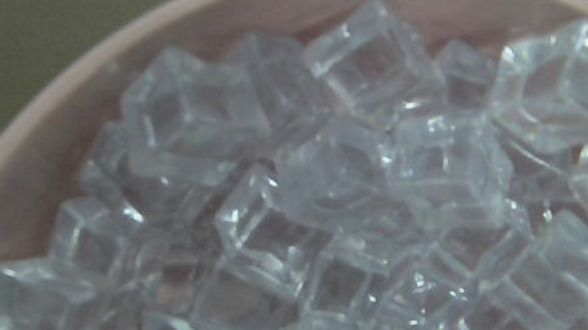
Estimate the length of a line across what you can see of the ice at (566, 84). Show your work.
Physical size ≈ 2.7 cm
Opposite edges: (556, 31), (578, 143)
Size in pixels = √((578 - 556)² + (143 - 31)²) = 114 px
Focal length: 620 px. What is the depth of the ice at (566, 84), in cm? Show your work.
Depth = focal length · physical size / size in pixels = 620 · 2.7 / 114 = 14.7 cm
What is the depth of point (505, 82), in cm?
14.7
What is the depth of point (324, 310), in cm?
16.7
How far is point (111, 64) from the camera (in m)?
0.11
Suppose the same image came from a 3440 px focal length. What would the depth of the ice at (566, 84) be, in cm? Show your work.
Depth = focal length · physical size / size in pixels = 3440 · 2.7 / 114 = 81.5 cm
